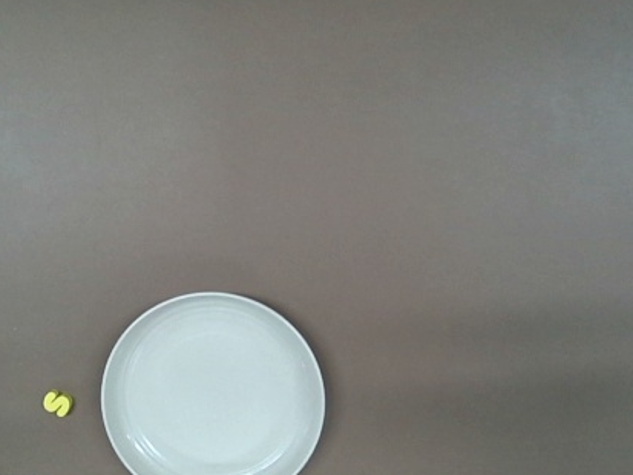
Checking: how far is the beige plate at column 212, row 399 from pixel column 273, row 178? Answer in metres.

0.207m.

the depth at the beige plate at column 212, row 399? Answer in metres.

0.527m.

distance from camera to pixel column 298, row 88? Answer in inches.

20.8in.

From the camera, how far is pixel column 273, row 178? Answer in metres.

0.529m.

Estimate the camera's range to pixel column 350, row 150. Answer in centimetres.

53.2cm.

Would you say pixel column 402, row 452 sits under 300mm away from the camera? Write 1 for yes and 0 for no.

0

